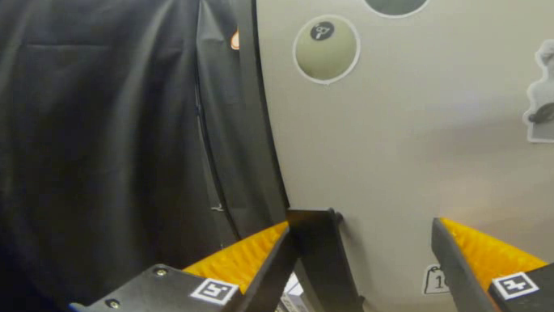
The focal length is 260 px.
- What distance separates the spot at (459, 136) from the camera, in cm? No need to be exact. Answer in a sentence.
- From the viewpoint of this photo, the spot at (459, 136) is 11 cm away.
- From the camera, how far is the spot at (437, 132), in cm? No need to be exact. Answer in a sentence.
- From the lens, the spot at (437, 132) is about 11 cm away.
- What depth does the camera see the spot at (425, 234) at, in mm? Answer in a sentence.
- The depth of the spot at (425, 234) is 130 mm.
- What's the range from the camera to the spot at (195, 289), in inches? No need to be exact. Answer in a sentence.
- The spot at (195, 289) sits 3 in from the camera.
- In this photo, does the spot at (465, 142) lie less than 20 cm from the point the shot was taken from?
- Yes
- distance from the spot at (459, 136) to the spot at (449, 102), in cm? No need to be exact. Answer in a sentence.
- A string stretched from the spot at (459, 136) to the spot at (449, 102) would measure 2 cm.
